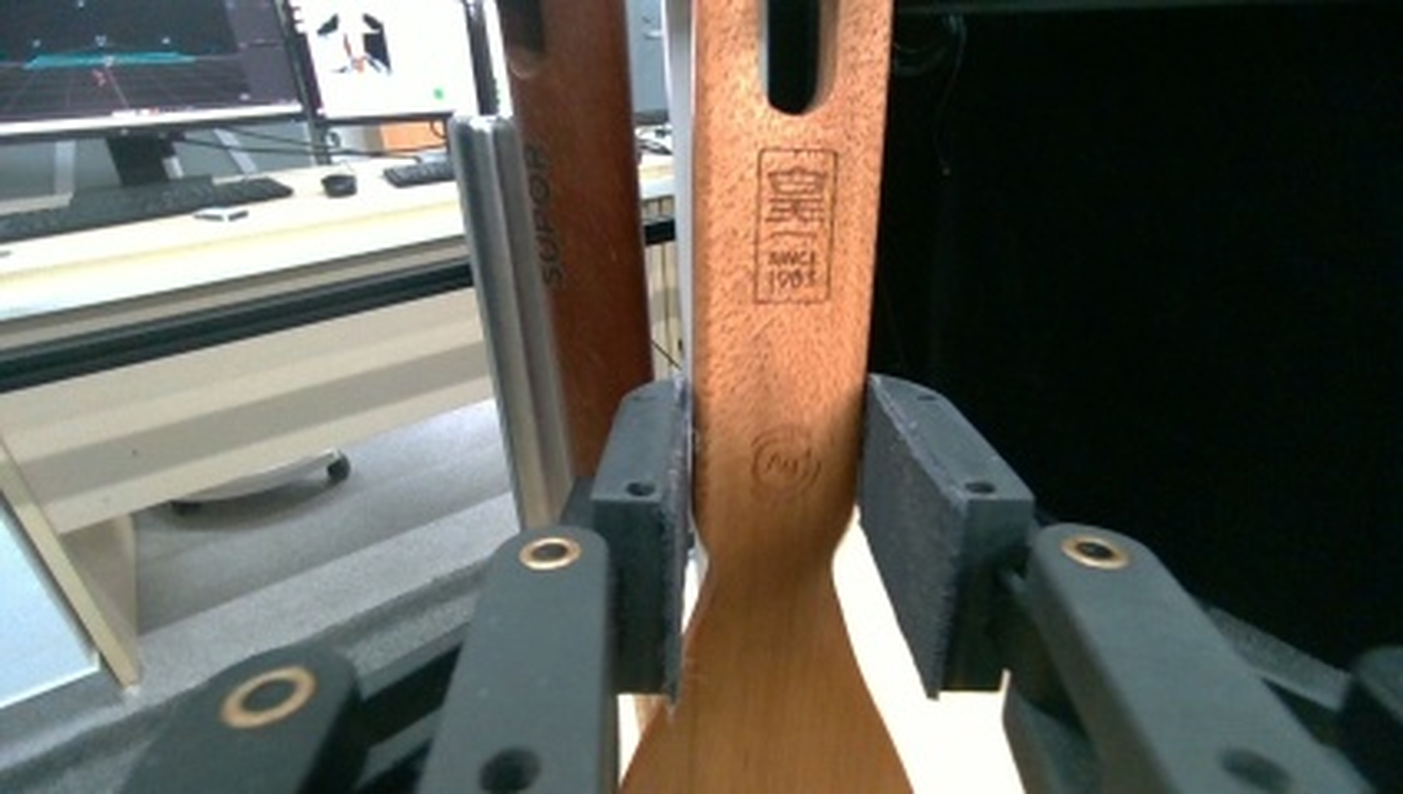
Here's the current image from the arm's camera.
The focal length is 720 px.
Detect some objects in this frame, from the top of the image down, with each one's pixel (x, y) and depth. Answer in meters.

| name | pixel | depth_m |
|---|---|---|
| computer monitor | [362, 61] | 1.408 |
| computer monitor | [134, 74] | 1.244 |
| black keyboard | [428, 173] | 1.416 |
| computer mouse | [342, 183] | 1.324 |
| black keyboard | [87, 210] | 1.226 |
| computer monitor | [1153, 259] | 1.067 |
| white desk | [90, 451] | 1.108 |

